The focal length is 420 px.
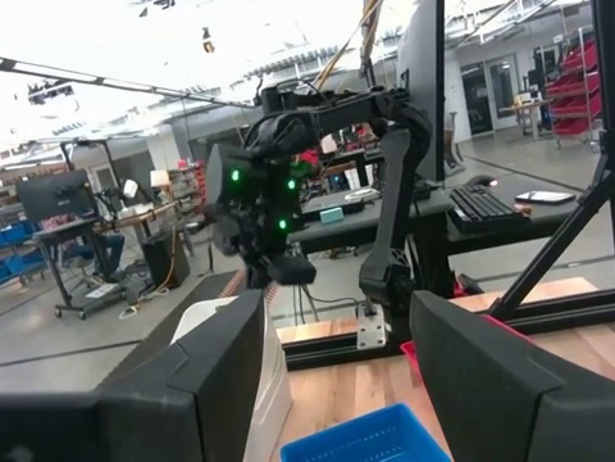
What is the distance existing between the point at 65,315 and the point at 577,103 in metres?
6.07

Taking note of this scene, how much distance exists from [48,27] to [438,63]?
4631mm

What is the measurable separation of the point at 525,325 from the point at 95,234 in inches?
177.80

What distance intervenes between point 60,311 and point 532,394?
5250mm

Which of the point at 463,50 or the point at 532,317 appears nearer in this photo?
the point at 532,317

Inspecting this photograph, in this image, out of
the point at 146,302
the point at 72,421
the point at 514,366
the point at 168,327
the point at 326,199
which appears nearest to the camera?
the point at 72,421

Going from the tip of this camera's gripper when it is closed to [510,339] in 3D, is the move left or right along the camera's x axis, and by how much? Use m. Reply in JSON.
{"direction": "right", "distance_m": 0.029}

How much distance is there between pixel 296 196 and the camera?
58.2 centimetres

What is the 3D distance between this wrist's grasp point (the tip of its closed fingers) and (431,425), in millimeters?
506

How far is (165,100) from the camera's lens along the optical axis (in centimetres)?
529.0

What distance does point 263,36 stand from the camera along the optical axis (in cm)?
494.8

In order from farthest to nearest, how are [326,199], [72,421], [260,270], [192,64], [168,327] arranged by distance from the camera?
1. [192,64]
2. [168,327]
3. [326,199]
4. [260,270]
5. [72,421]

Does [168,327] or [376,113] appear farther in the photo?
[168,327]

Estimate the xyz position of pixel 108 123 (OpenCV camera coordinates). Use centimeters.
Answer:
(-256.7, -137.6, 528.0)

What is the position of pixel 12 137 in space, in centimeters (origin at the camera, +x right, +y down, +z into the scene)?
(-368.8, -115.9, 507.4)

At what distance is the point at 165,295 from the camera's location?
4144mm

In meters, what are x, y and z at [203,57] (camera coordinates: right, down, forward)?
(-1.281, -2.122, 5.050)

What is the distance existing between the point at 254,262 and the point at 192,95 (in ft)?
16.84

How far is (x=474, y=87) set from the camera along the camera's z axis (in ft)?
16.20

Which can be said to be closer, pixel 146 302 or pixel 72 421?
pixel 72 421

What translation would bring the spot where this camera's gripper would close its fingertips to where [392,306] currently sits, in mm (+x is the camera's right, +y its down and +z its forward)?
(132, 104, 579)

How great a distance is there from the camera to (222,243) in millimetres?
542

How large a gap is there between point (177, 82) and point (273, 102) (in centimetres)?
458.7

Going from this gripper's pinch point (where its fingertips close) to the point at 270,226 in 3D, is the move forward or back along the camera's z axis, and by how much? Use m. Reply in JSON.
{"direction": "forward", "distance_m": 0.457}

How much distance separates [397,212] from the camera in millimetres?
691

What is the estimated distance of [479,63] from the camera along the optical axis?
16.060 feet

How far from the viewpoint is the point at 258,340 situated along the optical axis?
93 mm
